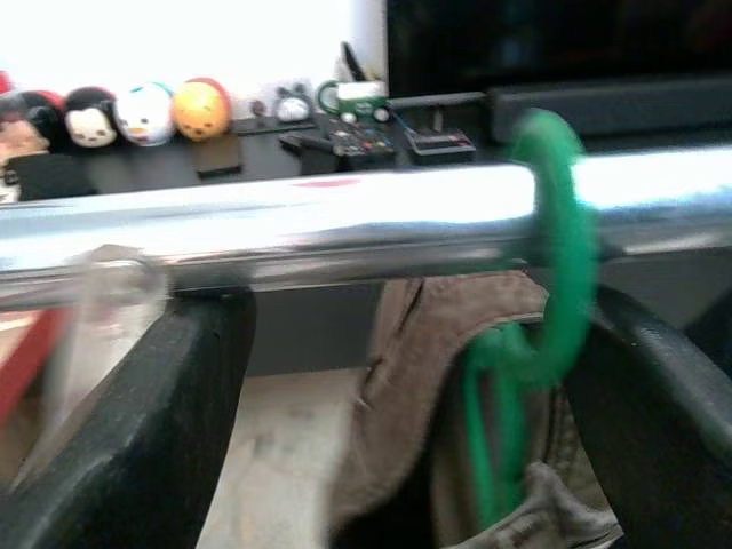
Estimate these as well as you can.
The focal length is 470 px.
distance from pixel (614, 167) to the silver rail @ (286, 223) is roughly 5.8 cm
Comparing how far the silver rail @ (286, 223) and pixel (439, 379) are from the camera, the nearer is the silver rail @ (286, 223).
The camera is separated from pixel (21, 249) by 8.2 cm.
